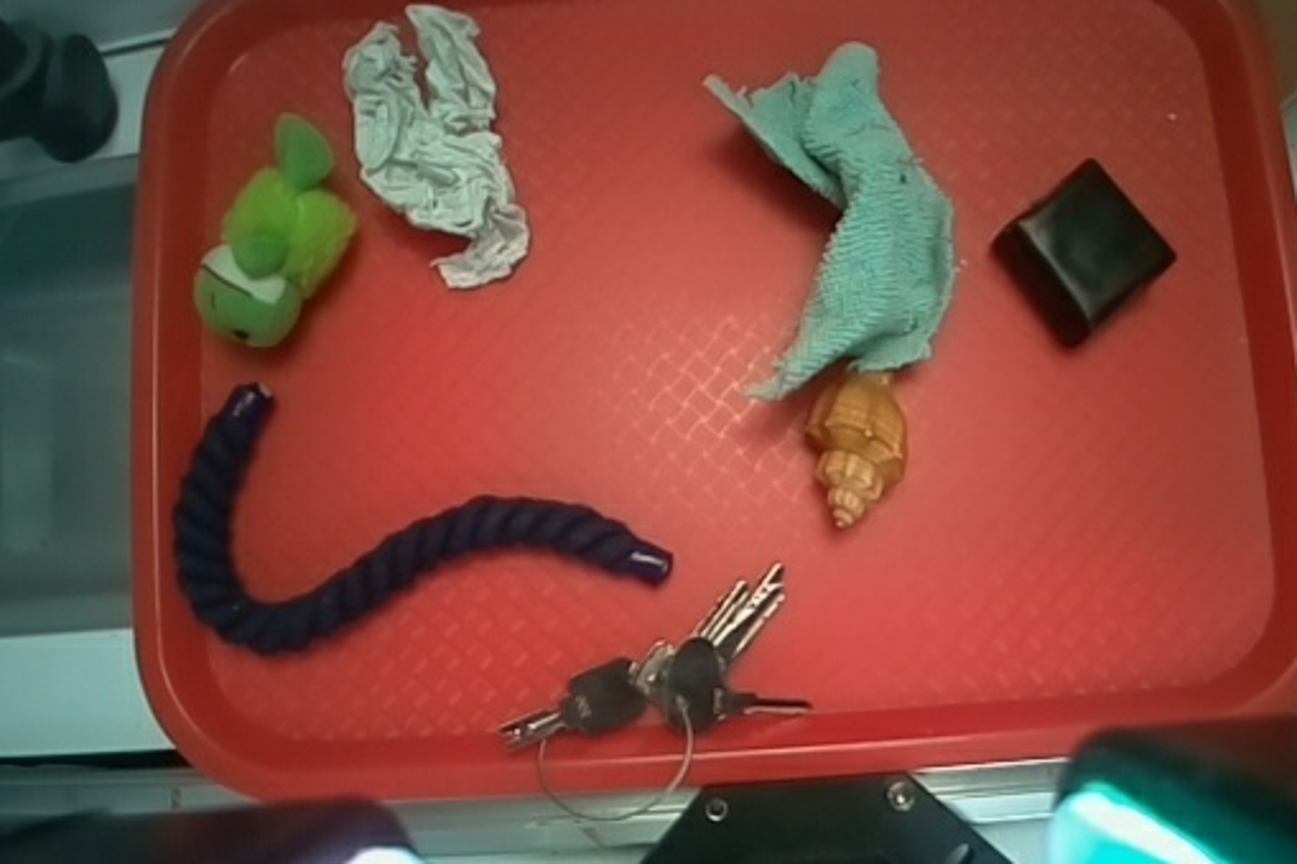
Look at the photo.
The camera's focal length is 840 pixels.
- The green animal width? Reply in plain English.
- My estimate is 36 mm.
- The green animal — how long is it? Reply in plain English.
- That's around 68 mm.
